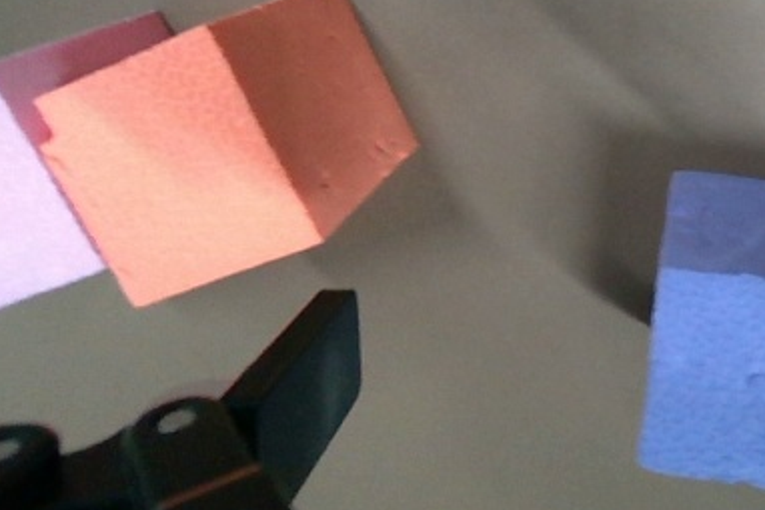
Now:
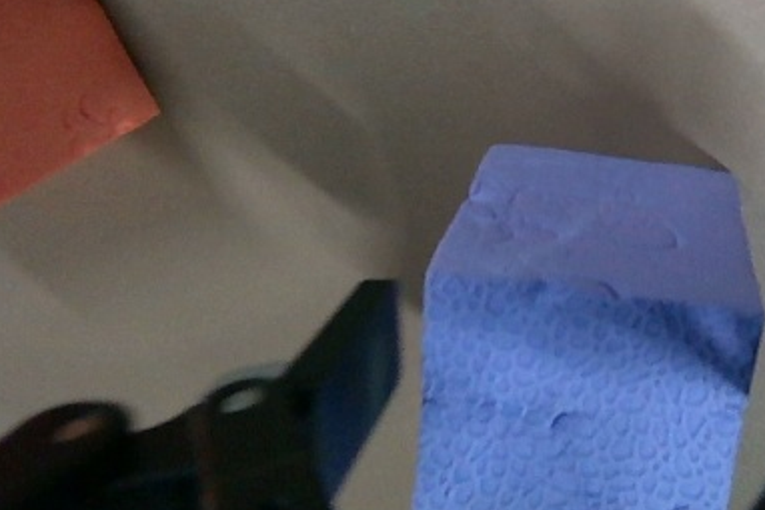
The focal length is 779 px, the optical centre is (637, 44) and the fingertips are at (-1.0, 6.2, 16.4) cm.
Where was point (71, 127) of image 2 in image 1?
[372, 158]
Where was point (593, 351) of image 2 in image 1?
out of view
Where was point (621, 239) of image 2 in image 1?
out of view
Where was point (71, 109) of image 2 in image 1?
[370, 145]
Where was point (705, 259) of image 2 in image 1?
out of view
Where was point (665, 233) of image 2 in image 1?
out of view
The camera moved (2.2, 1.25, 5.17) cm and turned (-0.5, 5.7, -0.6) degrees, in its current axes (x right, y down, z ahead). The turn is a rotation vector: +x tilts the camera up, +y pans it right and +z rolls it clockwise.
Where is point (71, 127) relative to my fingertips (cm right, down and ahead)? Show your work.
In image 1: (372, 158)
Lens distortion: small
With the camera's turn undone = (372, 158) rotated by (0.5, -5.7, 0.6) degrees = (281, 152)
Shift in x = 281 - 71 = 210 px
Pixels from centre = 281 - 637 = -356 px
Depth = (focal length * move right - pixels from centre * move ahead) / shift = (779 * 2.2 - (-356) * 5.17) / 210 = (1713.8 - (-1840.52)) / 210 = 3554.32 / 210 = 16.9 cm
Right of the camera = (x - centre x) * depth / focal length = (71 - 637) * 16.9 / 779 = -12.3 cm
Down from the camera = (y - centre y) * depth / focal length = (127 - 44) * 16.9 / 779 = 1.8 cm
Offset = (right, down, depth) - fingertips = (-12.3, 1.8, 16.9) - (-1.0, 6.2, 16.4) = (-11.3, -4.4, 0.5) cm
Would closing now pinch that exact spot? no
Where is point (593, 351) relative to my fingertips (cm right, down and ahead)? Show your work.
In image 1: out of view, so can't triangulate
Estimated depth ~ 13.2 cm
Right of the camera = (x - centre x) * depth / focal length = (593 - 637) * 13.2 / 779 = -0.7 cm
Down from the camera = (y - centre y) * depth / focal length = (351 - 44) * 13.2 / 779 = 5.2 cm
Offset = (right, down, depth) - fingertips = (-0.7, 5.2, 13.2) - (-1.0, 6.2, 16.4) = (0.3, -1.0, -3.2) cm
Would closing now pinch that exact spot? maybe
